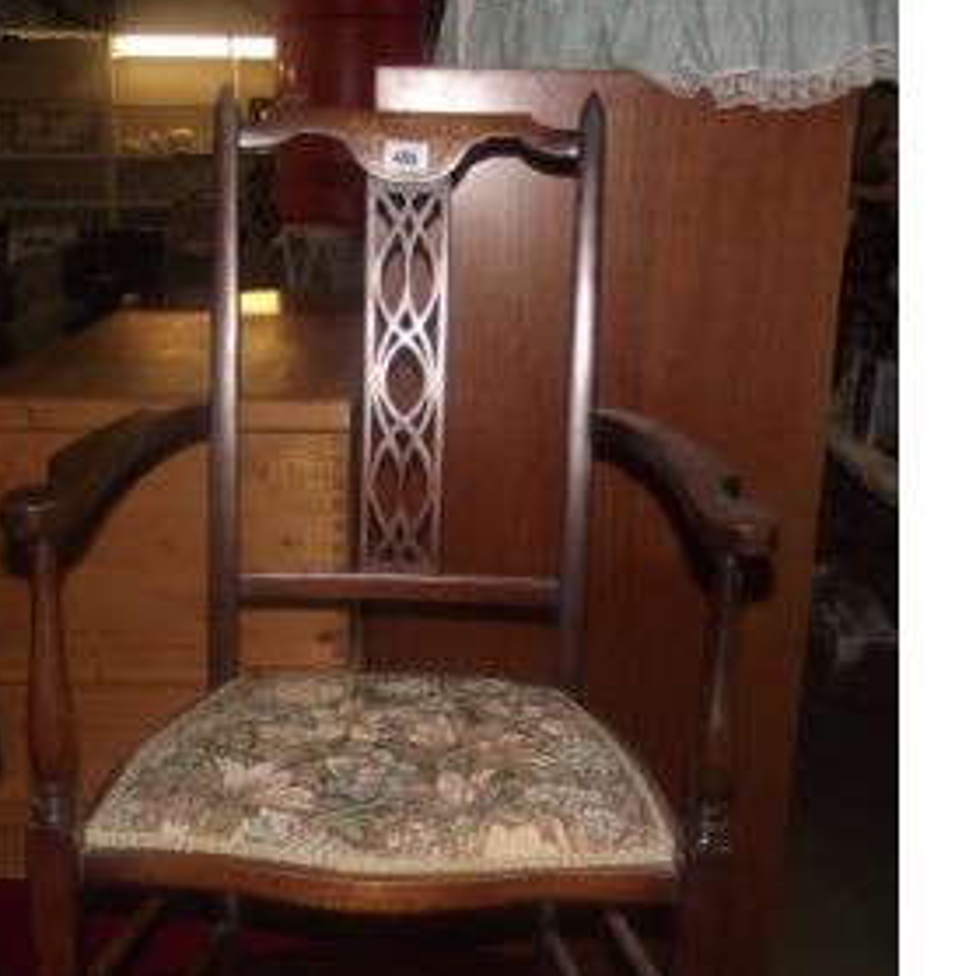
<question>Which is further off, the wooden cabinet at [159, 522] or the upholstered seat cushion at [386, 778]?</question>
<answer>The wooden cabinet lies farther out.</answer>
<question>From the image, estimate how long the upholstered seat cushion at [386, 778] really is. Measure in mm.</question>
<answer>I'd put the upholstered seat cushion at [386, 778] at 427 mm.</answer>
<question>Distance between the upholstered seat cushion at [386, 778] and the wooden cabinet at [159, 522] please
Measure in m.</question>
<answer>They're about 0.557 m apart.</answer>
